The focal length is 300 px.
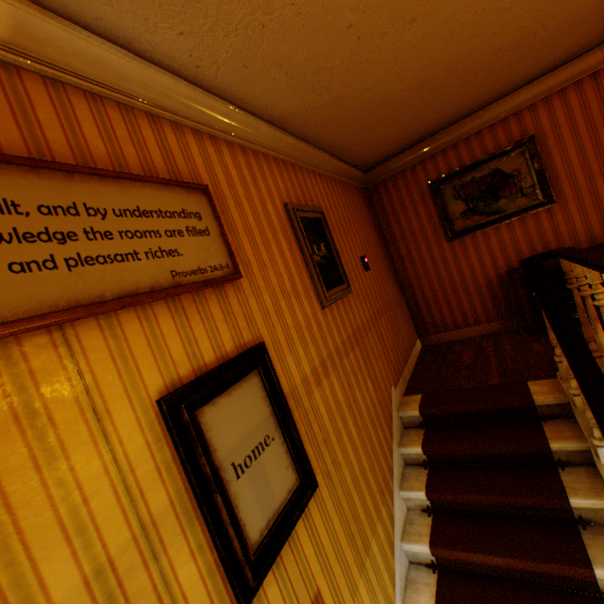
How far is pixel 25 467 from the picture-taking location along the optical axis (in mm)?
914

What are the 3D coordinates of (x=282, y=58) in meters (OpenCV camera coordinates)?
(-0.13, -1.61, 1.99)

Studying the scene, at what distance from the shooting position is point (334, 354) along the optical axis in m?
2.71

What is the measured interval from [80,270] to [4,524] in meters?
0.78

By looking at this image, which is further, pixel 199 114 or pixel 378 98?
pixel 378 98

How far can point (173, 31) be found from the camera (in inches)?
60.9

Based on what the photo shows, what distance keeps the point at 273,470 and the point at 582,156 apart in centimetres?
525

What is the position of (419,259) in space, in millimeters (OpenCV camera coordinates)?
(1994, -729, 5125)

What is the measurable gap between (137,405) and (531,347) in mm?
4465

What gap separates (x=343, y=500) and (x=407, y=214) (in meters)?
4.33

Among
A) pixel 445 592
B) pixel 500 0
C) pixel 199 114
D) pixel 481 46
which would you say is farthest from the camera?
pixel 481 46

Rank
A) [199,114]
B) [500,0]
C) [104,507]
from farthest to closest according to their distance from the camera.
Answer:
[500,0] > [199,114] > [104,507]

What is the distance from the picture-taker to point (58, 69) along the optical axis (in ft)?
4.29

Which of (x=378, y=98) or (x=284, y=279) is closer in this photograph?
(x=284, y=279)

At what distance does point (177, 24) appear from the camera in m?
1.52

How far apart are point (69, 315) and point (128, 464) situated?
596 millimetres

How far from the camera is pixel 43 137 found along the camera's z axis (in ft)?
4.00

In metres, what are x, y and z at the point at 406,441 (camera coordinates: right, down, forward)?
(1.15, 1.53, 3.32)

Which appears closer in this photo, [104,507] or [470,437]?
[104,507]

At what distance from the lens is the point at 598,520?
228 centimetres

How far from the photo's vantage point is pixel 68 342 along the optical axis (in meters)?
1.09

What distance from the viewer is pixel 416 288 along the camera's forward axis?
17.2 feet

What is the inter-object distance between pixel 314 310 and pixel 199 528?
1.71 m
